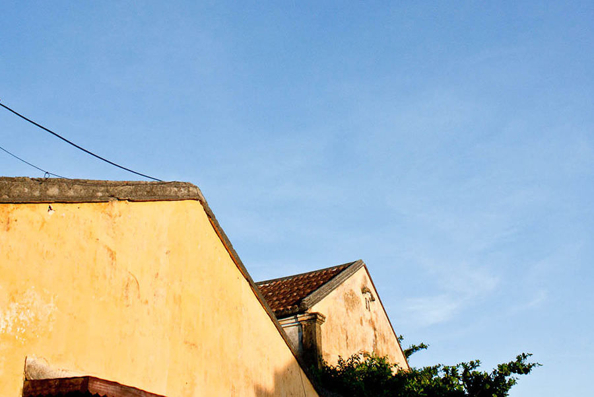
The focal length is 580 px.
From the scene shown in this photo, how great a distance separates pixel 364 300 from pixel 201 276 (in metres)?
9.42

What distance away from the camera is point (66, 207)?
541 cm

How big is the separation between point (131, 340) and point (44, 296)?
1.13 m

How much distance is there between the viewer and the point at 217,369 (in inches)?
281

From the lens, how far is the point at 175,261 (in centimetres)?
674

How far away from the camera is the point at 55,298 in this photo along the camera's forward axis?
16.6 ft

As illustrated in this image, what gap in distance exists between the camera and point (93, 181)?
5770 millimetres

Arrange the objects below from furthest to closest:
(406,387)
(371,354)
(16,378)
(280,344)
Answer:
1. (371,354)
2. (406,387)
3. (280,344)
4. (16,378)

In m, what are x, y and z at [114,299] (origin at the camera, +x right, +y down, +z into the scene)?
(-1.79, 0.99, 5.71)

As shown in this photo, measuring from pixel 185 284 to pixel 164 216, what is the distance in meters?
0.83

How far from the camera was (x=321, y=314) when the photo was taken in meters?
13.2

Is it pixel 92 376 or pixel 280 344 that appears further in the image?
pixel 280 344

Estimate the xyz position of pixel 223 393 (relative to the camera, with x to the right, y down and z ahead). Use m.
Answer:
(-0.90, 2.39, 7.14)

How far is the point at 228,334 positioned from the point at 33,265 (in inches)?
124

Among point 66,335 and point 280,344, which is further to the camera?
point 280,344

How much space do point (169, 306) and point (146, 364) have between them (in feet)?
2.44

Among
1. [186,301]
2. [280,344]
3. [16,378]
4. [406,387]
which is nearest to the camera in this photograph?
[16,378]

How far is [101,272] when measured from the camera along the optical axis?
562 centimetres

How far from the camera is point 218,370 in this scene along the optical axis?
7137 mm

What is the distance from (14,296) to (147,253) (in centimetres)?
171

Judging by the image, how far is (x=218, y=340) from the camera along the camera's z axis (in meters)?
7.29

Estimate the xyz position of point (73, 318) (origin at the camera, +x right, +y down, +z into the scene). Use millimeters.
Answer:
(-1992, 1065, 5188)
